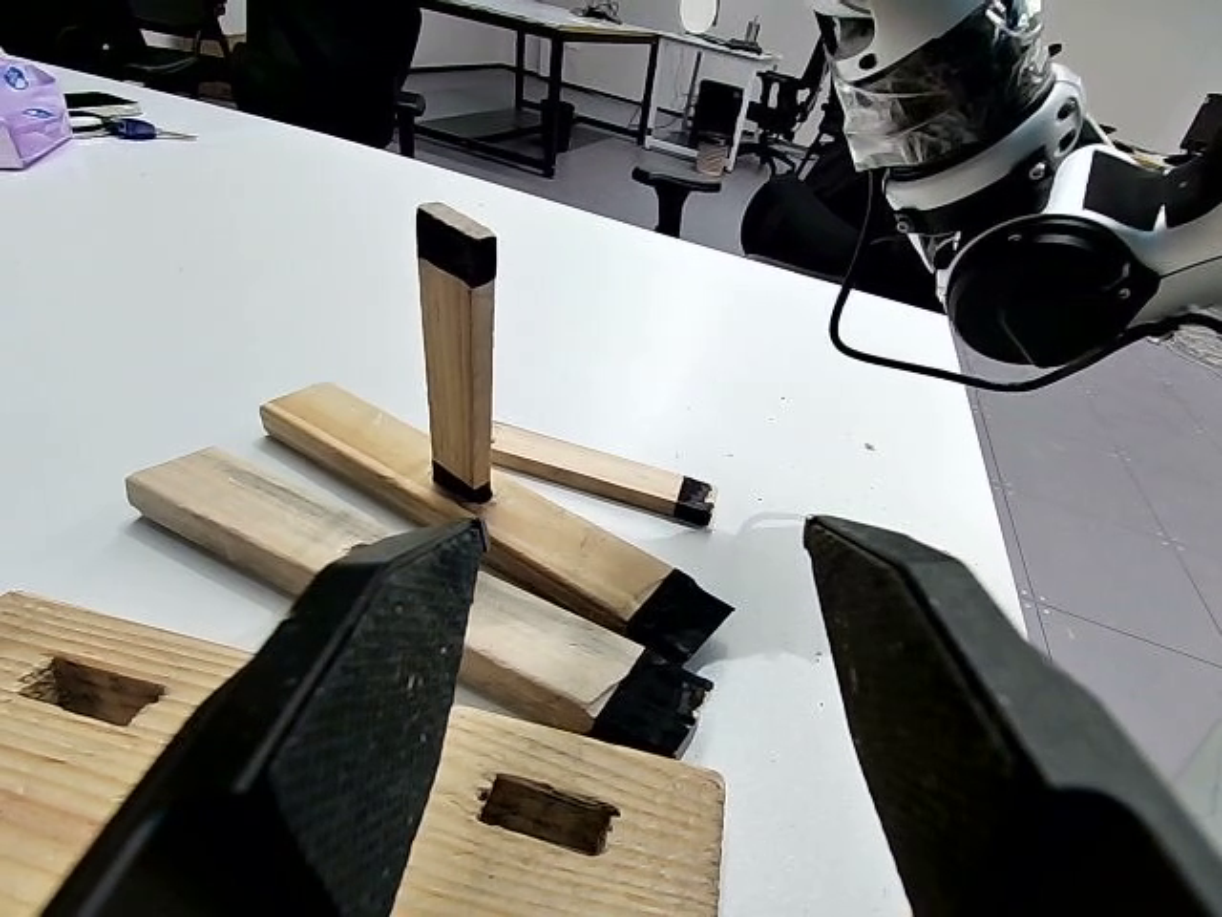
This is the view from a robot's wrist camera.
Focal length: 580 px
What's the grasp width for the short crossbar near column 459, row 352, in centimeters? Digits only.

2.6

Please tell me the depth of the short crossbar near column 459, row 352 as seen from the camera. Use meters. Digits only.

0.206

